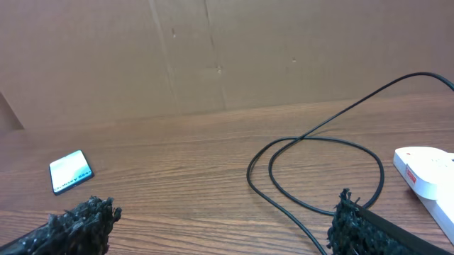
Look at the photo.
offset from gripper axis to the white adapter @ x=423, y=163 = right by 233mm; down by 80mm
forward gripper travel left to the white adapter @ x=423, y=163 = 157mm
